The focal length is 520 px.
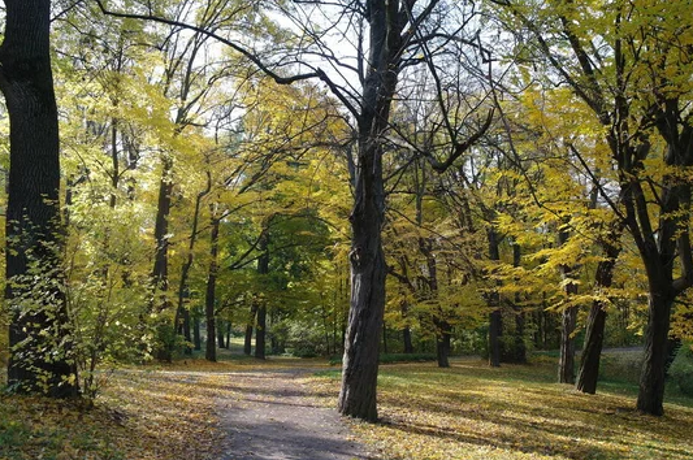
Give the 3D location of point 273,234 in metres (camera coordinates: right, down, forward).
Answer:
(-3.98, 0.25, 28.28)

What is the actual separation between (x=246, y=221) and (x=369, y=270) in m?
16.3

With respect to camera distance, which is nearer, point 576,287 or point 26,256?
point 26,256

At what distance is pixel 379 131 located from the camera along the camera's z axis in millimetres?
7432

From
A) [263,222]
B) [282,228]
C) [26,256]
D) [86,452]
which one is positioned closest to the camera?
[86,452]

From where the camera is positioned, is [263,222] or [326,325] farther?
[326,325]

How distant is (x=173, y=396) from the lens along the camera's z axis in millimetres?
9028

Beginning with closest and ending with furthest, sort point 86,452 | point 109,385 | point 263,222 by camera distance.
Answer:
point 86,452 → point 109,385 → point 263,222

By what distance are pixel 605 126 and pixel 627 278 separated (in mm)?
5508

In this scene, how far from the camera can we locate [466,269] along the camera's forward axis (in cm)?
1228

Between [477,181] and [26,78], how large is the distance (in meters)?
17.0

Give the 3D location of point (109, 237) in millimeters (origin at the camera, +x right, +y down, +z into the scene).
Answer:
(-2991, 91, 6521)

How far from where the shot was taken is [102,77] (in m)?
8.58

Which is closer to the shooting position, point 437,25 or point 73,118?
point 437,25

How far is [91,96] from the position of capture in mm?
14201

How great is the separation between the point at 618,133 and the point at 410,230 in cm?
716

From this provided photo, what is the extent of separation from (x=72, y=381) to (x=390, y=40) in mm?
6144

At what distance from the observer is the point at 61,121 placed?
52.4ft

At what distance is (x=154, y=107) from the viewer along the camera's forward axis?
14.9 meters

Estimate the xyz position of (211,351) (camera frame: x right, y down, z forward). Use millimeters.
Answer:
(-5834, 5247, 22239)

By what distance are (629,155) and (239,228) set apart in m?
18.1

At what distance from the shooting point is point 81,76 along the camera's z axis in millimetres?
8729

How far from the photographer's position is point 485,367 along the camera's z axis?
21.2 meters
